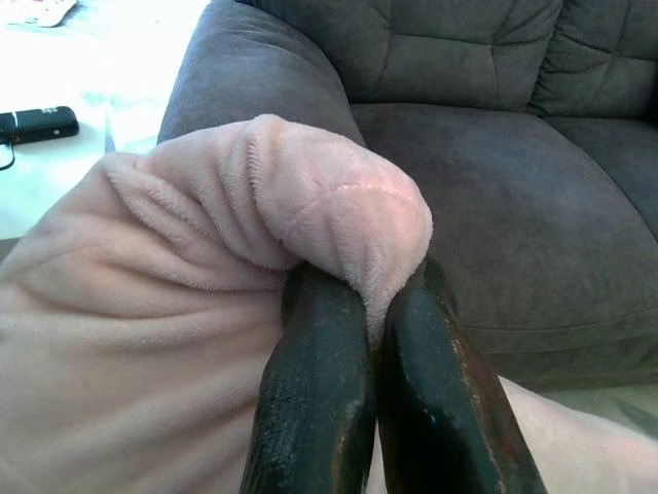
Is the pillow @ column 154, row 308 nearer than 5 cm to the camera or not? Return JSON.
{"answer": false}
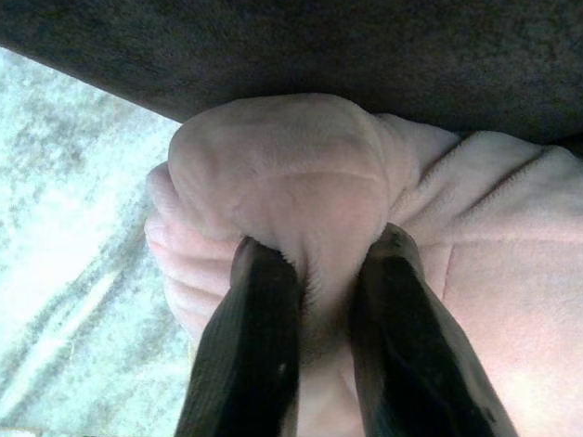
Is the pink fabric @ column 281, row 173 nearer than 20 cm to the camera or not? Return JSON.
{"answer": true}
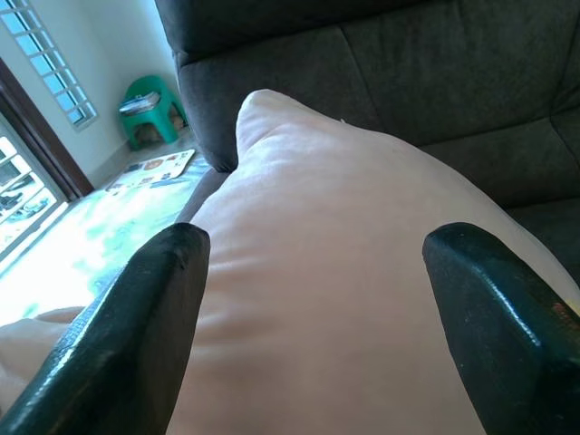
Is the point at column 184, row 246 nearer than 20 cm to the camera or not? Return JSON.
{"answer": true}
